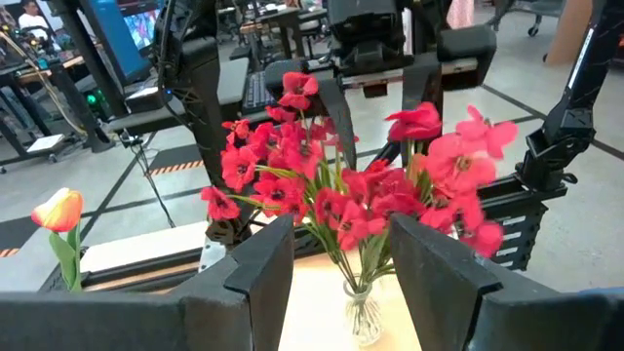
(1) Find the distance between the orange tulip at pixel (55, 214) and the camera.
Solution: 0.301 m
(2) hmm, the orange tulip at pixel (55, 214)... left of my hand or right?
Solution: Left
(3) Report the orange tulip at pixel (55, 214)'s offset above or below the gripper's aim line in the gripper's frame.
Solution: 0.080 m down
